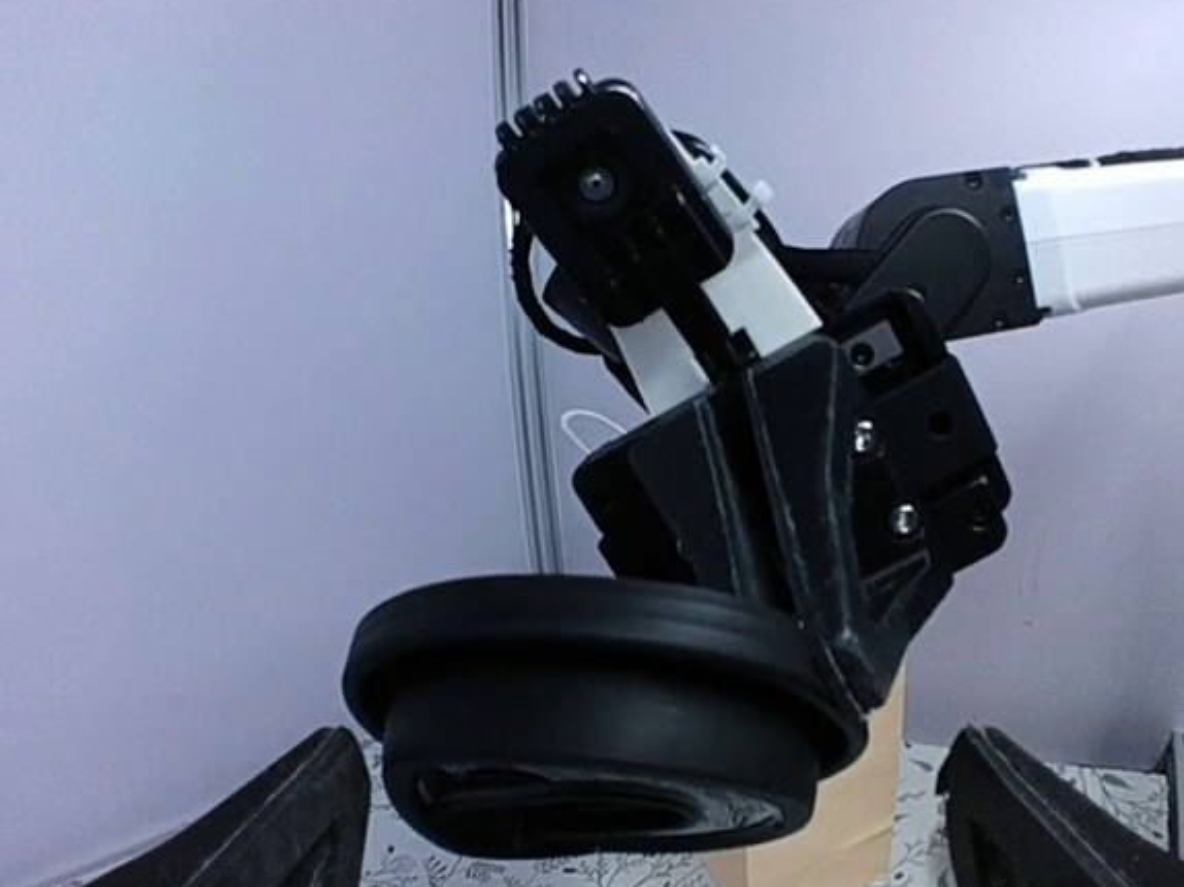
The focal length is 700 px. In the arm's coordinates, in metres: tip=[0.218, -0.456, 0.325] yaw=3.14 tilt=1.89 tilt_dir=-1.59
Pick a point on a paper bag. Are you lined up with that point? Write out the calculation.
Paper bag: pixel (836, 855)
Where the gripper would land if lowered vertically: (656, 781)
Error right in the image ≈ 0.103 m
Error up in the image ≈ 0.266 m (measured in the arm's xy plane; from this camera angle, the point appears below the landing spot)
Image right, in the arm's axes = (cos(yaw), sin(yaw)) = (cos(3.14), sin(3.14)) = (-1.000, 0.002)
Image up, in the arm's axes = (-sin(yaw), cos(yaw)) = (-0.002, -1.000)
Move = error right · image right + error up · image up = 0.103 · (-1.000, 0.002) + 0.266 · (-0.002, -1.000) = (-0.104, -0.266) m
New position = tip + move = (0.218, -0.456) + (-0.104, -0.266) = (0.114, -0.722) m
Length of the move = √((-0.104)² + (-0.266)²) = 0.286 m
Lined up (within 0.02 m)? 0.286 ≥ 0.02, so no
